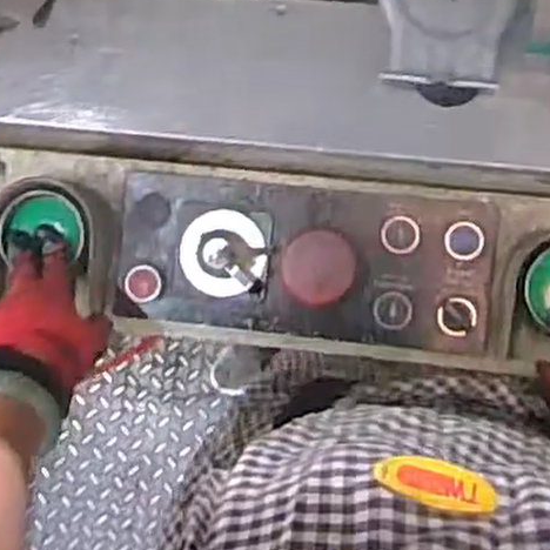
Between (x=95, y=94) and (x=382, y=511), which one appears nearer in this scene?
(x=382, y=511)

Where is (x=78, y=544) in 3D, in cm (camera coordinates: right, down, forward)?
(-17.9, 24.4, 82.2)

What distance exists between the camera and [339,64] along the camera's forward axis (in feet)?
2.190

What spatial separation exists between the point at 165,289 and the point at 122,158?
0.111m

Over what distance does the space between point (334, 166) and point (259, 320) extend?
13.5 cm

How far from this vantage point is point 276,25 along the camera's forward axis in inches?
25.96

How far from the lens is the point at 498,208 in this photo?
27.28 inches

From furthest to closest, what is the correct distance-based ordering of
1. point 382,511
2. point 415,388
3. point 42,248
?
point 42,248 → point 415,388 → point 382,511

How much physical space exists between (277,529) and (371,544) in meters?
0.034

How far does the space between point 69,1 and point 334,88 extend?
209 mm

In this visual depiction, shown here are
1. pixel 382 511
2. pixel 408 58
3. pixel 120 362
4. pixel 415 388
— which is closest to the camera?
pixel 382 511

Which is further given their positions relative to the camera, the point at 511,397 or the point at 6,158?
the point at 6,158

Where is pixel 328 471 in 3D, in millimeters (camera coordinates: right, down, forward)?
(21, 76, 345)

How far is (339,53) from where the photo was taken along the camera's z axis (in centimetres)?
66.5

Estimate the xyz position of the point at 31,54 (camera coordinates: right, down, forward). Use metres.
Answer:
(-0.185, -0.167, 0.670)

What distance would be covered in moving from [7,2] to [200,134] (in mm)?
175

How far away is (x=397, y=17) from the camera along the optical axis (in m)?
0.626

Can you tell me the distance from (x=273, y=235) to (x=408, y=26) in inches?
7.58

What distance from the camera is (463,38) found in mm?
621

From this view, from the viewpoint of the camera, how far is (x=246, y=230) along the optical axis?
0.701 m

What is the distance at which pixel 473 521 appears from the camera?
325 mm

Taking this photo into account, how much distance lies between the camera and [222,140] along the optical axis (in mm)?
686

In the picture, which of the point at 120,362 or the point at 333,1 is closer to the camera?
the point at 333,1
